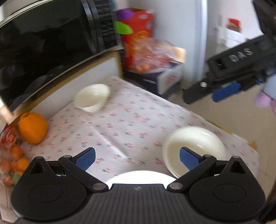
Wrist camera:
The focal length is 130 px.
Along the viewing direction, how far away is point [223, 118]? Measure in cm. approx. 72.3 cm
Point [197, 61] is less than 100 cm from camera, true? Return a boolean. true
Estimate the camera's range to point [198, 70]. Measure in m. approx. 0.724 m
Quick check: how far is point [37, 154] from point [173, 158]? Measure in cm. approx. 36.9 cm
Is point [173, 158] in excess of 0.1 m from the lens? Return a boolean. true
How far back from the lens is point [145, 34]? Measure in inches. approx. 26.6 in
